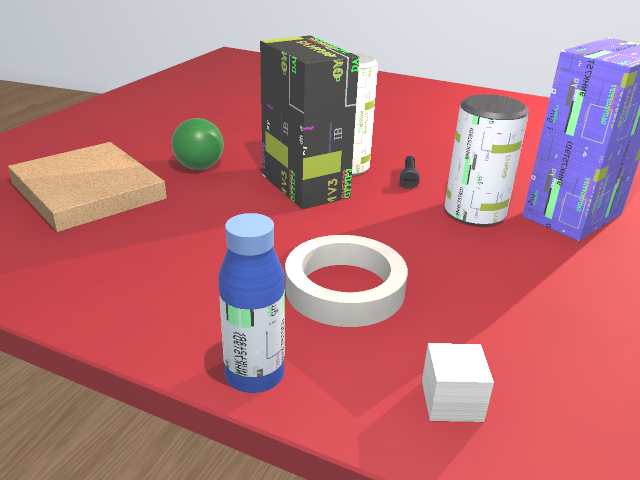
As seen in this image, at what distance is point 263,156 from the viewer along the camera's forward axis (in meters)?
0.71

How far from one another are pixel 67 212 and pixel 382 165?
1.213ft

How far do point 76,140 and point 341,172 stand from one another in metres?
0.37

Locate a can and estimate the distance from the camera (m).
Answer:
(485, 158), 0.595 m

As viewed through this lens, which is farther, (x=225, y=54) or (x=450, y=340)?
(x=225, y=54)

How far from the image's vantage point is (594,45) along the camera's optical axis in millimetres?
587

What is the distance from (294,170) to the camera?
0.65 metres

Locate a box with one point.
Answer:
[308,118]

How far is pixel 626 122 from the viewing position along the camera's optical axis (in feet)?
1.87

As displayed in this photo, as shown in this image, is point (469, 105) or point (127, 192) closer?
point (469, 105)

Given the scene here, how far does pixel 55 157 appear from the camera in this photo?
0.70 metres

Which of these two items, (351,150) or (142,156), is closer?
(351,150)

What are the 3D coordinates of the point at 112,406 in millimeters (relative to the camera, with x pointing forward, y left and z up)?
(1600, 544, -436)

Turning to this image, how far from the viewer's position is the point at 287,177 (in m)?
0.67

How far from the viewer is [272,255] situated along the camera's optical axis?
38.5 cm

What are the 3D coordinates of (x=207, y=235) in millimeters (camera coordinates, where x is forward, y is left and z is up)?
(603, 111, 4)

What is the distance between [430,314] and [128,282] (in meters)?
0.26

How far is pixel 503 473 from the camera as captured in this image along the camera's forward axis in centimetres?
37.4

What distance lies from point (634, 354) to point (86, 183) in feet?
1.77
